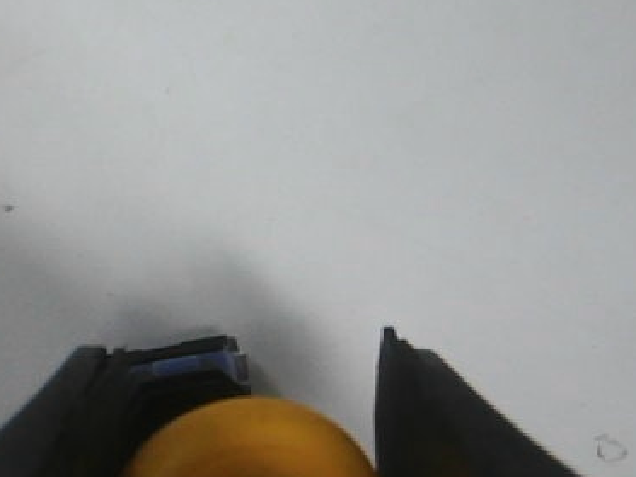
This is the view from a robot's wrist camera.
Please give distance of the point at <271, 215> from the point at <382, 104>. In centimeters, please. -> It comes to 3.7 cm.
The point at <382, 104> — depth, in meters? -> 0.193 m, roughly.
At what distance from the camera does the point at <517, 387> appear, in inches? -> About 8.1 in from the camera.
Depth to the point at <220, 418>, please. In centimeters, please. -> 10.4 cm.
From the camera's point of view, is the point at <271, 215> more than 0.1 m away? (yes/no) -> yes
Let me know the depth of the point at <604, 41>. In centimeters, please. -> Roughly 21.5 cm from the viewpoint.
